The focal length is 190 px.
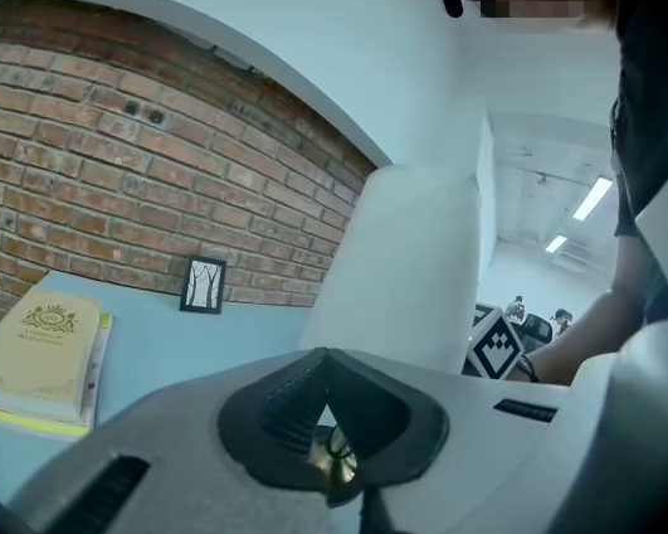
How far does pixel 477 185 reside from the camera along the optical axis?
0.82 metres

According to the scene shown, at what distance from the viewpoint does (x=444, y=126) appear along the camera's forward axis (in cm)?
82.9

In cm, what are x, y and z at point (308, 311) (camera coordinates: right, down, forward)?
(-10.5, 18.9, 78.5)

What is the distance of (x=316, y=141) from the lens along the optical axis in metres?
0.57

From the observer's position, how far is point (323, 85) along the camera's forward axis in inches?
14.96

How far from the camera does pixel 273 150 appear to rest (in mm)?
498

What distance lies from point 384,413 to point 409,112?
0.94 meters

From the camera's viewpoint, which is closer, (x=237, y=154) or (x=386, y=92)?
(x=237, y=154)

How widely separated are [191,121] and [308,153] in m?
0.37

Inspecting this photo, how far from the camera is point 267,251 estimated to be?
1.986 ft

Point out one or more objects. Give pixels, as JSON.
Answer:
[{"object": "brass stem", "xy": [334, 464]}, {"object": "shade", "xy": [411, 265]}]

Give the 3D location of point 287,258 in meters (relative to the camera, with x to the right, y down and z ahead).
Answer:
(-0.167, -0.029, 0.667)

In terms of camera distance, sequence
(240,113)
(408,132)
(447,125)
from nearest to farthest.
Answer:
(240,113) < (408,132) < (447,125)

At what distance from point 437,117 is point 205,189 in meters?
1.12

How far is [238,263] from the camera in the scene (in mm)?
556

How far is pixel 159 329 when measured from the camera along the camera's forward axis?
31.5 cm

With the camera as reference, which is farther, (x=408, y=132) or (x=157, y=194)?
(x=408, y=132)

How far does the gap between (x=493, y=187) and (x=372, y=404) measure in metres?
3.52
